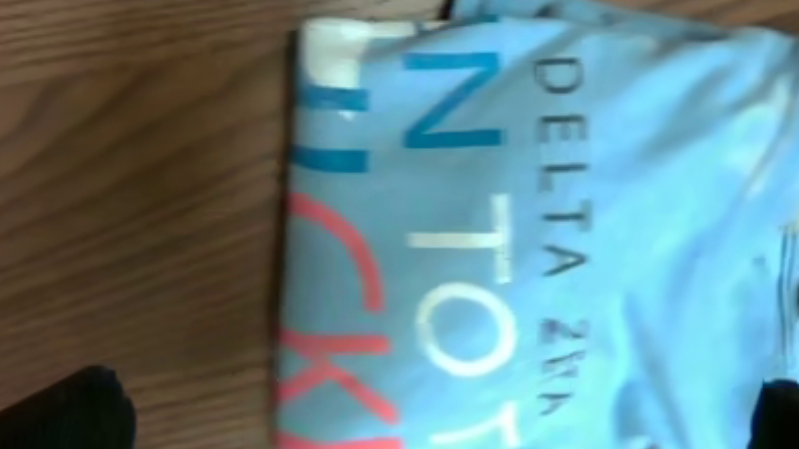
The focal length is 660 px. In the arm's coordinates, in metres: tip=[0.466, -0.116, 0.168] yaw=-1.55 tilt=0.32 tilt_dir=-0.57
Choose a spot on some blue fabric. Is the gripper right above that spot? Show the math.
Blue fabric: at (568, 151)
Going straight down, the gripper lands at: (363, 188)
Offset right in the image ≈ 0.073 m
Offset up in the image ≈ 0.013 m
Image right, in the arm's axes = (cos(yaw), sin(yaw)) = (cos(-1.55), sin(-1.55)) = (0.021, -1.000)
Image up, in the arm's axes = (-sin(yaw), cos(yaw)) = (1.000, 0.021)
Move = offset right × image right + offset up × image up = 0.073 × (0.021, -1.000) + 0.013 × (1.000, 0.021) = (0.015, -0.073) m
Target = tip + move = (0.466, -0.116) + (0.015, -0.073) = (0.481, -0.189) m
Length of the move = √(0.015² + (-0.073)²) = 0.075 m
Lined up (within 0.02 m)? 0.075 ≥ 0.02, so no
